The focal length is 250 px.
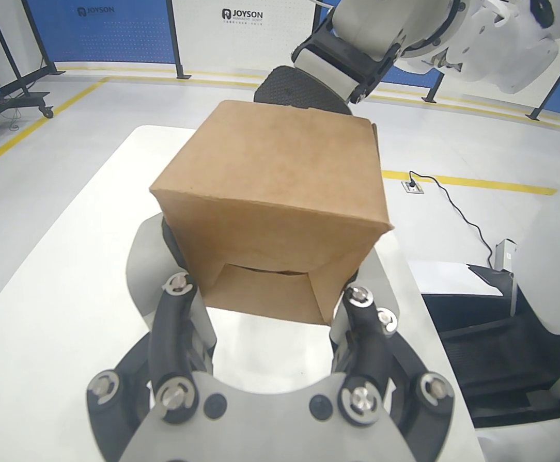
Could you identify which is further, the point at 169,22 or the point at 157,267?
the point at 169,22

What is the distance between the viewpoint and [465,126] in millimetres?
2482

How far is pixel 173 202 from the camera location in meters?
0.085

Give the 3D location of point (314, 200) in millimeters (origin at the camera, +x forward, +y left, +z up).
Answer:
(83, -11, 10)

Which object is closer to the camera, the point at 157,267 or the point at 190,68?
the point at 157,267

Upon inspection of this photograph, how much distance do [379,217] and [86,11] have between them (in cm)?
368.1

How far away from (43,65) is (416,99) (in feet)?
14.307

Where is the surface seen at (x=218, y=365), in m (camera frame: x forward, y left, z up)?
(0.273, 0.069, -0.152)

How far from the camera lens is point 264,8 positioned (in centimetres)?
227.4

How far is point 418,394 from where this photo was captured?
0.231ft

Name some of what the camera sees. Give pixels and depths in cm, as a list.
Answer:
- carton (274, 183): 8.7 cm

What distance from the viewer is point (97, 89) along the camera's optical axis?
2357 millimetres

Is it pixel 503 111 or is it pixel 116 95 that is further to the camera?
pixel 503 111

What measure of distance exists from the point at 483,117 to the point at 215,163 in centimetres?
368.5

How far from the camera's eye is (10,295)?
28.9cm

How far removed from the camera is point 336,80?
143 millimetres

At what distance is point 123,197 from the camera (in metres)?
0.444

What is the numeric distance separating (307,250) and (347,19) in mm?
136
